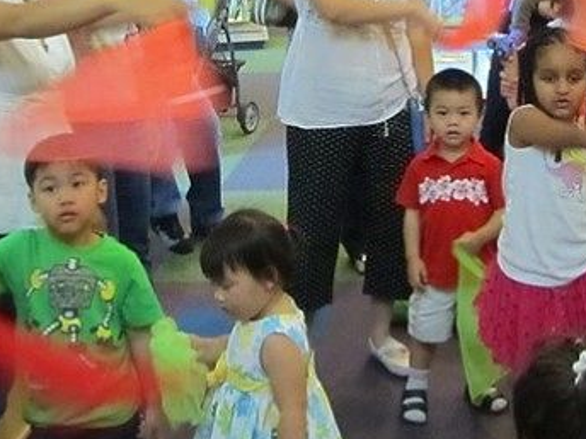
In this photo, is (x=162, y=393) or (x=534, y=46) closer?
(x=162, y=393)

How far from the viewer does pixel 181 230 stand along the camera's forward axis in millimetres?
6700

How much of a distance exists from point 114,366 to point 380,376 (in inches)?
70.7

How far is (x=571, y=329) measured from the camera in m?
4.12

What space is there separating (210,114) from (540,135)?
1.84 metres

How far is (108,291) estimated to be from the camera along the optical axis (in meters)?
3.31

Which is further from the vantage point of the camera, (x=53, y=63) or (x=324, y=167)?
(x=324, y=167)

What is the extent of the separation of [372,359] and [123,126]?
5.38ft

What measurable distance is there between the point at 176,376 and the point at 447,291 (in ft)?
4.73

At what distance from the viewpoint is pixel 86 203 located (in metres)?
3.30

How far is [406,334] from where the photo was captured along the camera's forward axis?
18.1ft

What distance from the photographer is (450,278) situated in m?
4.66

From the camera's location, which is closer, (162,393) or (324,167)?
(162,393)

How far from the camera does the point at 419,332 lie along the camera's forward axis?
4.64 m

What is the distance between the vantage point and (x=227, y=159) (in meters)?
8.27

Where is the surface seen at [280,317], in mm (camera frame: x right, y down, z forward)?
(-24, 185, 3222)

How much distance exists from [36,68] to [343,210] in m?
1.39

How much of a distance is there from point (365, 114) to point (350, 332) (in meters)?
1.16

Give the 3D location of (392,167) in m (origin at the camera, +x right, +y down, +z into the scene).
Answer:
(0.27, -0.14, 4.62)

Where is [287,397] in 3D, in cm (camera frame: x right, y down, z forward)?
(-1, 33, 316)

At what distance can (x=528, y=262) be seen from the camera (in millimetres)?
4201
